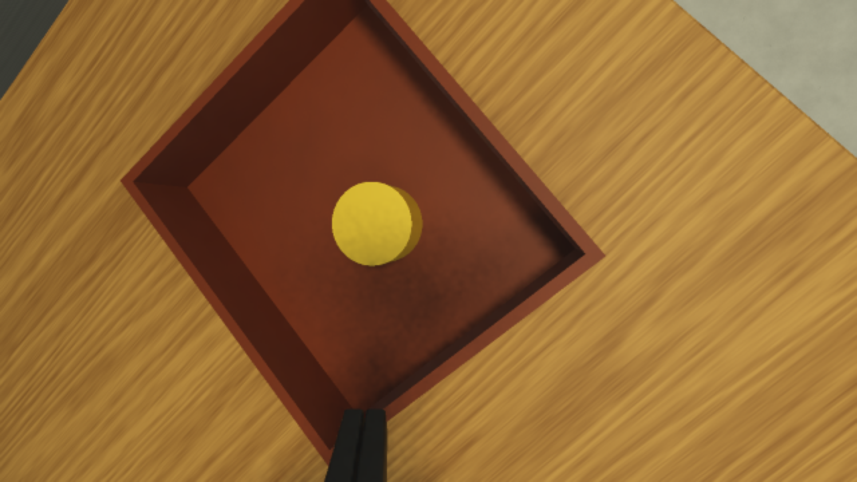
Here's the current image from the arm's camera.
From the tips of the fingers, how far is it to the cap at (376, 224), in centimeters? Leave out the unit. 11.2
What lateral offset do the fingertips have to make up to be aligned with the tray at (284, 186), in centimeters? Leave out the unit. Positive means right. -6.8
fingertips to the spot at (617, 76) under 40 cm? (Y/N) Y
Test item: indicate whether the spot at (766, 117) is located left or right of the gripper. right
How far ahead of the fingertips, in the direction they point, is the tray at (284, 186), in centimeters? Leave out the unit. 15.4
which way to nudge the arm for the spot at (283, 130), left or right left
